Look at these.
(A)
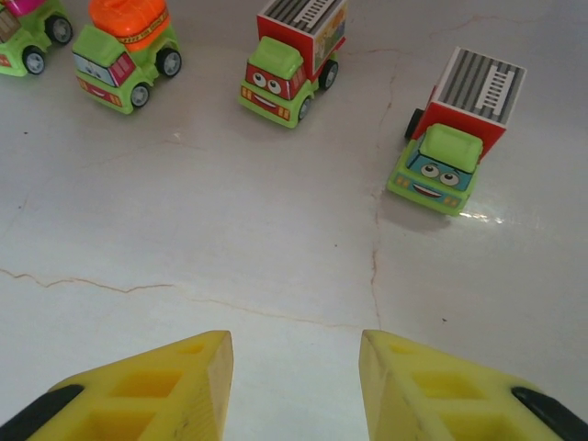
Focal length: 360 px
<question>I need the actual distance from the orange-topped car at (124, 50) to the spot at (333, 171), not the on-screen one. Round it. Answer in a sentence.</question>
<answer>The vector from the orange-topped car at (124, 50) to the spot at (333, 171) has a length of 10 centimeters.</answer>
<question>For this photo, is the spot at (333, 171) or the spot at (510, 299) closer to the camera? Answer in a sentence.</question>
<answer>For the spot at (333, 171) versus the spot at (510, 299), closer to the camera is the spot at (510, 299).</answer>
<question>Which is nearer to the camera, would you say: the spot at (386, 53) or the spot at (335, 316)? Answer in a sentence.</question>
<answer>Between the spot at (386, 53) and the spot at (335, 316), the one more in the foreground is the spot at (335, 316).</answer>
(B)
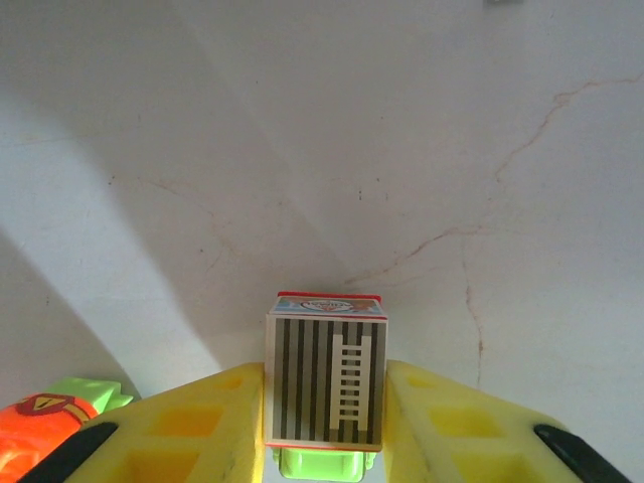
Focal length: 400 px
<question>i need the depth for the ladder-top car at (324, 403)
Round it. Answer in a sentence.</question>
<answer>Measured from the camera, the ladder-top car at (324, 403) is 8 centimeters away.</answer>
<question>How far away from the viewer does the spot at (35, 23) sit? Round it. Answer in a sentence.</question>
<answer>From the lens, the spot at (35, 23) is about 12 centimeters away.</answer>
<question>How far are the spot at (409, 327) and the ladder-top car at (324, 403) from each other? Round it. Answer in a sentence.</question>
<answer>Measured in 3D, the distance from the spot at (409, 327) to the ladder-top car at (324, 403) is 4 centimeters.</answer>
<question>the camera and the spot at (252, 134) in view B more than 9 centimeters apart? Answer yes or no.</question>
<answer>Yes.</answer>
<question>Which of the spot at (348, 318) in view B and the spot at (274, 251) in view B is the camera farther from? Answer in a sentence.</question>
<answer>Of the spot at (348, 318) in view B and the spot at (274, 251) in view B, the more distant from the viewpoint is the spot at (274, 251) in view B.</answer>
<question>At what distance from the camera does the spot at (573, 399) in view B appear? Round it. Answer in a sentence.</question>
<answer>Measured from the camera, the spot at (573, 399) in view B is 12 centimeters away.</answer>
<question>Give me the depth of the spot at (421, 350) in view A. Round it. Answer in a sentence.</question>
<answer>Seen from the camera, the spot at (421, 350) in view A lies at a depth of 8 centimeters.</answer>
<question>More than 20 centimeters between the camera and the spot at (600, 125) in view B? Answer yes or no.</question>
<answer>No.</answer>
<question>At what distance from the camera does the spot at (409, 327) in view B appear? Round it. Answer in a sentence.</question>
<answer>The camera sees the spot at (409, 327) in view B at a depth of 12 centimeters.</answer>
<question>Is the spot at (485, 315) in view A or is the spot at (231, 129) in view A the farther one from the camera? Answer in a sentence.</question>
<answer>Of the pair the spot at (485, 315) in view A and the spot at (231, 129) in view A, the one farther out is the spot at (231, 129) in view A.</answer>
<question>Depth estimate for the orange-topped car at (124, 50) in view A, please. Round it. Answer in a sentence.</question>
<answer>The camera sees the orange-topped car at (124, 50) in view A at a depth of 15 centimeters.</answer>
